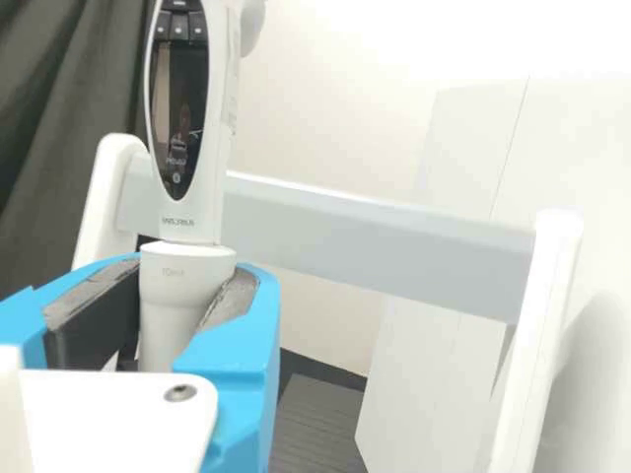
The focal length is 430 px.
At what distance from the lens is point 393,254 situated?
23.9 cm

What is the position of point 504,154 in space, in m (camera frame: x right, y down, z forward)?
(0.146, -0.065, 0.343)

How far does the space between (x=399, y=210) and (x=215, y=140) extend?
14.4 cm

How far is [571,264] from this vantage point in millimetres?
215

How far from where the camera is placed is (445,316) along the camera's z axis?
0.386 meters

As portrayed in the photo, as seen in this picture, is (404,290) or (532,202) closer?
(404,290)

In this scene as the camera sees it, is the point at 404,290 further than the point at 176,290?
Yes

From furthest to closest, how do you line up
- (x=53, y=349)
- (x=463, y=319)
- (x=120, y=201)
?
(x=463, y=319), (x=120, y=201), (x=53, y=349)

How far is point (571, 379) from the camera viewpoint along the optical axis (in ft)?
0.855

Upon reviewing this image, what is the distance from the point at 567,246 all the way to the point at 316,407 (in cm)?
53.0

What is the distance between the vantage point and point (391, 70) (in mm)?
954

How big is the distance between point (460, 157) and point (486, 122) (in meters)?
0.041

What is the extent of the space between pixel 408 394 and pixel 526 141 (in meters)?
0.260

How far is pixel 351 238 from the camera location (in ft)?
0.802

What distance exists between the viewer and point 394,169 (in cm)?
99.5

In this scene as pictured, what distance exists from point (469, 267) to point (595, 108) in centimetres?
13.2

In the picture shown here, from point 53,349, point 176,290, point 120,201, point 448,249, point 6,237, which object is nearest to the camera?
point 53,349

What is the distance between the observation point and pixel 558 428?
26.6 centimetres

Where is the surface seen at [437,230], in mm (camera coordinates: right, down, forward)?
(64, -3, 234)

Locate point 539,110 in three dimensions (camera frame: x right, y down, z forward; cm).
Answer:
(15.7, -9.0, 31.0)

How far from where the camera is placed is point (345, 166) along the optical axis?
102.9 cm

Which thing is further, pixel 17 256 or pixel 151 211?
pixel 17 256

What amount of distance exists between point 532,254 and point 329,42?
89.0cm
